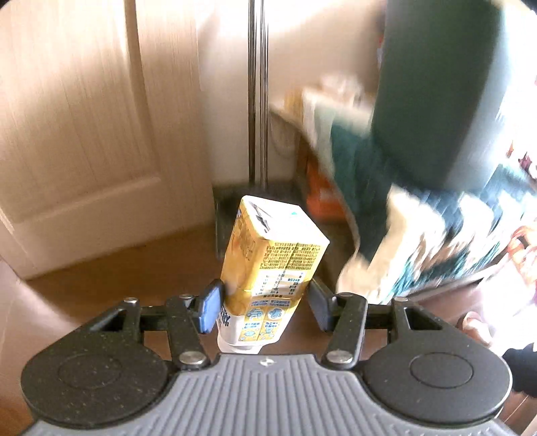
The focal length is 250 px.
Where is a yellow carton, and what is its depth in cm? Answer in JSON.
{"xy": [277, 247], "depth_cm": 11.0}
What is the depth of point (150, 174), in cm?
56.2
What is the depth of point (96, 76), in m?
0.349
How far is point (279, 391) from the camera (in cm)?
4.8
